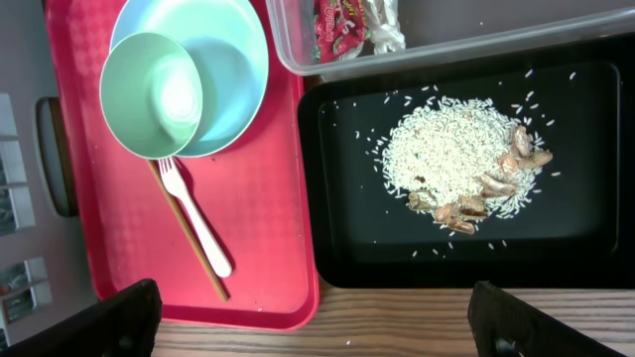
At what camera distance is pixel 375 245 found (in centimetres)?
32.2

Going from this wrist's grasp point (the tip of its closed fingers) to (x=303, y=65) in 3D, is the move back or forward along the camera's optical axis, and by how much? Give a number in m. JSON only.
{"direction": "forward", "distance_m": 0.134}

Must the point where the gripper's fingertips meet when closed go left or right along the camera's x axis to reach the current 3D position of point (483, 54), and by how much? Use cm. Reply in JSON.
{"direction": "right", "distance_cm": 12.6}

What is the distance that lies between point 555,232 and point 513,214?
0.122ft

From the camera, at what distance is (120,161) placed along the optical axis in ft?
1.264

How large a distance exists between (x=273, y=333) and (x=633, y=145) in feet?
1.241

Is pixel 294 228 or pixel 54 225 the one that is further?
pixel 54 225

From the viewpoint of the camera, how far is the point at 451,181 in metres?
0.291

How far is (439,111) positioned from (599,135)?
0.127 m

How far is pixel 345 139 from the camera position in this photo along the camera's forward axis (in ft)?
1.030

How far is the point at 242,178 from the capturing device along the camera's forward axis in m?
0.348

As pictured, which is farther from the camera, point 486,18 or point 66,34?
point 66,34

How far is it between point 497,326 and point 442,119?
23.5 centimetres

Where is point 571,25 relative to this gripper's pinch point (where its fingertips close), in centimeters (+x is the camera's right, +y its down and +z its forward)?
(14.0, -11.8, 7.9)

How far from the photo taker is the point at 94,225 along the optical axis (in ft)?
1.327

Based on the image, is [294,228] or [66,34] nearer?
[294,228]

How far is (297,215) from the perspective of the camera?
1.109ft

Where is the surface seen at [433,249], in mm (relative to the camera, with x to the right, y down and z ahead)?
(114, 69, 308)

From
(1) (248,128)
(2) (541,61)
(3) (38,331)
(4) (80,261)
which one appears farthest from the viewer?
(4) (80,261)

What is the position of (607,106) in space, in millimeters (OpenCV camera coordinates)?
(236, -57, 256)

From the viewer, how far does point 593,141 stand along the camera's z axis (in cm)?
26.2

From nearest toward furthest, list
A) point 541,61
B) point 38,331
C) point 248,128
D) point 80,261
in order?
point 541,61
point 248,128
point 38,331
point 80,261

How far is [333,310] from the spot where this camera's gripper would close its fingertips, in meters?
0.273

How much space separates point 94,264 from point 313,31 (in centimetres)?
38.9

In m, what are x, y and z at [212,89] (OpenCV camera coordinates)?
(-0.101, -0.087, 0.319)

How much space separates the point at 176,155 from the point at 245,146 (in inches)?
2.89

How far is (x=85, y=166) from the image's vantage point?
0.393 metres
